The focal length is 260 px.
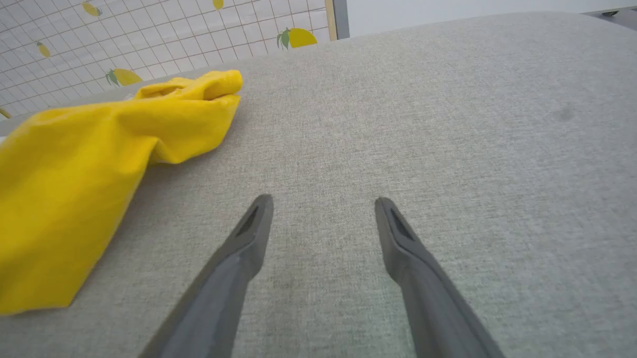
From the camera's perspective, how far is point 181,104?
0.138m

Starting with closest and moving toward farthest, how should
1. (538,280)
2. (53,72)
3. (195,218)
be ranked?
(538,280) < (195,218) < (53,72)

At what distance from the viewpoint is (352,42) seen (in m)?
0.298

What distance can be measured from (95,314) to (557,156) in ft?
0.794

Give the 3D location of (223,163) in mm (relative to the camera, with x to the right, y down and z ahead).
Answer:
(-61, -10, 167)

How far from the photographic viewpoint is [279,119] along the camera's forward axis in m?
0.191

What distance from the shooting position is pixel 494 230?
0.110 m

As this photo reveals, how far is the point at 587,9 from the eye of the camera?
854mm

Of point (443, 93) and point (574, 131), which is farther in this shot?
point (443, 93)

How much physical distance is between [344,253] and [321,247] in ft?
0.036

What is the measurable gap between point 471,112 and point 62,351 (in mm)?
250

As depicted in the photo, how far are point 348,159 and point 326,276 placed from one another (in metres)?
0.070

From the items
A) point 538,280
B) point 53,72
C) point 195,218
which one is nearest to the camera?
point 538,280

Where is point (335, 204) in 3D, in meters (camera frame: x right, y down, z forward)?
(0.009, 0.013, 0.131)

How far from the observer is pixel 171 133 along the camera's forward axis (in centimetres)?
13.8

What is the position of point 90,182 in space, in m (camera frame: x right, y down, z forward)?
(-0.102, 0.002, 0.111)

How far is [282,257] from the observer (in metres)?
0.117

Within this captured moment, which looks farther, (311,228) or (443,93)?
(443,93)

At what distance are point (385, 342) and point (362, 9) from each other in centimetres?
100.0

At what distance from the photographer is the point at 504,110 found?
165mm

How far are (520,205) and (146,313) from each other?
0.573ft

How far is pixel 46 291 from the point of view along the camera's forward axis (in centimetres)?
11.0

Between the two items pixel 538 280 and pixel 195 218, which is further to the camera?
pixel 195 218
